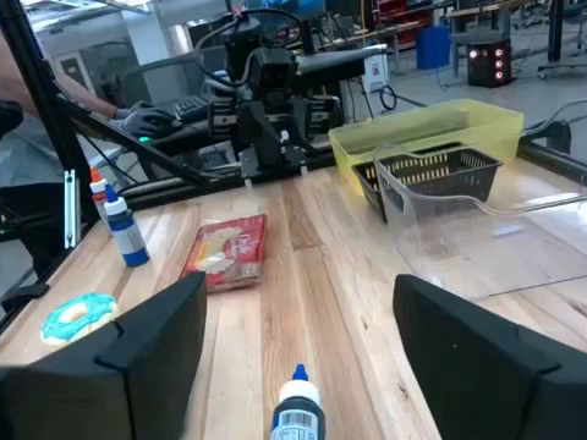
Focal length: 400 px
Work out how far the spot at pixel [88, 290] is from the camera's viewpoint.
51.1cm

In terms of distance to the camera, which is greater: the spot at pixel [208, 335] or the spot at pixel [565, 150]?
the spot at pixel [565, 150]

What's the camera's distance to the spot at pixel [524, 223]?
45.7cm

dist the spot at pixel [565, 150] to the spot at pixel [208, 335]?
58.4cm

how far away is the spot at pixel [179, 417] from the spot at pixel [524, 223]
46.8cm

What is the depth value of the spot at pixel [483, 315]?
8.2cm

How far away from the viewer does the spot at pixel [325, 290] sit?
41.6cm

